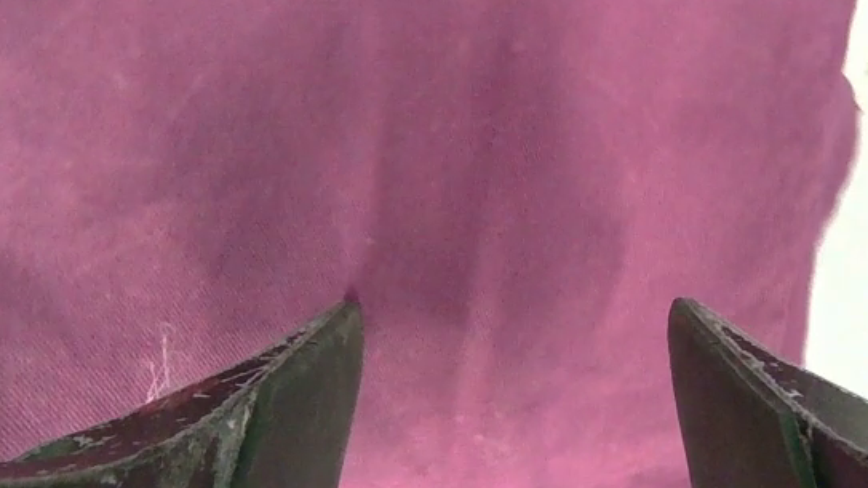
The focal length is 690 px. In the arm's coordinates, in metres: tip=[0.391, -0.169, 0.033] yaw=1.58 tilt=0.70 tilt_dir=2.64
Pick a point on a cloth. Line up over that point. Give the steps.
Cloth: pixel (274, 68)
Going straight down, the gripper lands at: (495, 294)
Offset right in the picture: about -0.044 m
Offset up in the picture: about 0.051 m
Picture right, in the arm's axes = (cos(yaw), sin(yaw)) = (cos(1.58), sin(1.58)) = (-0.009, 1.000)
Picture up, in the arm's axes = (-sin(yaw), cos(yaw)) = (-1.000, -0.009)
Move = offset right * picture right + offset up * picture up = -0.044 * (-0.009, 1.000) + 0.051 * (-1.000, -0.009) = (-0.051, -0.044) m
Goal = tip + move = (0.391, -0.169) + (-0.051, -0.044) = (0.340, -0.213) m
Distance to move = sqrt((-0.051)^2 + (-0.044)^2) = 0.067 m
Lined up already (within 0.02 m)? 0.067 >= 0.02, so no
